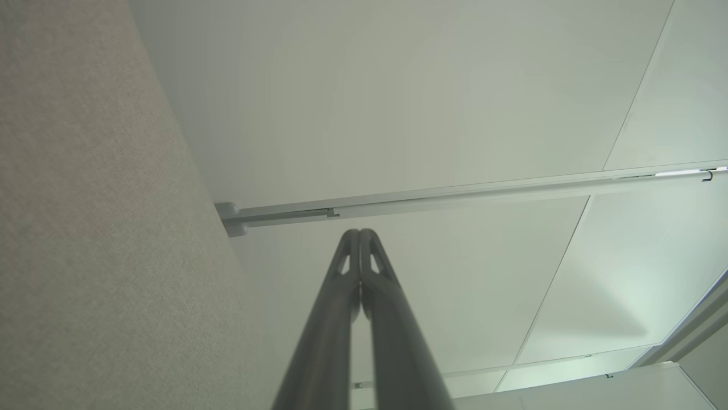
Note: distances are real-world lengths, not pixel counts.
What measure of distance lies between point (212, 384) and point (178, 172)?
0.209 metres

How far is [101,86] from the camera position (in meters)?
0.179

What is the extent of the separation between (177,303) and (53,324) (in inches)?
4.09

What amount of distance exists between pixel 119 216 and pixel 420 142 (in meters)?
0.415

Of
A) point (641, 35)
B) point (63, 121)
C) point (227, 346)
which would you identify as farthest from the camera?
point (641, 35)

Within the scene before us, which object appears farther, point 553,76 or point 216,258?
point 553,76

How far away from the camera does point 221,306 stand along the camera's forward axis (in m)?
0.307

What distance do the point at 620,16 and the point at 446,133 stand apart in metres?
0.298

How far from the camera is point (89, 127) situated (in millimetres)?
166

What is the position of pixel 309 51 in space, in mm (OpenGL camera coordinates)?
(-78, 214, -406)

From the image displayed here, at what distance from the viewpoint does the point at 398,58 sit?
41.9 cm

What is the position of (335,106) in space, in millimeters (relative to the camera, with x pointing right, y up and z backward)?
(-44, 148, -449)

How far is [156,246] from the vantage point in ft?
0.704

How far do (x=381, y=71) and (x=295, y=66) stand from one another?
0.129 metres

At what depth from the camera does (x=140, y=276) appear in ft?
0.634

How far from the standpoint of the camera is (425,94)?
0.446m

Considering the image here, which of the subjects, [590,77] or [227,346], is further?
[590,77]

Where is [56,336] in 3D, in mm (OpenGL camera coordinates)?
(-153, -69, -131)

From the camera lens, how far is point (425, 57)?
417mm

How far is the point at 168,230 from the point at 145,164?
56 mm

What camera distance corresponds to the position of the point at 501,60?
1.376 ft

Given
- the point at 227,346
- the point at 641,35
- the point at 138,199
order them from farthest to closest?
1. the point at 641,35
2. the point at 227,346
3. the point at 138,199

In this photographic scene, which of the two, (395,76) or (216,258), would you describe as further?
(395,76)
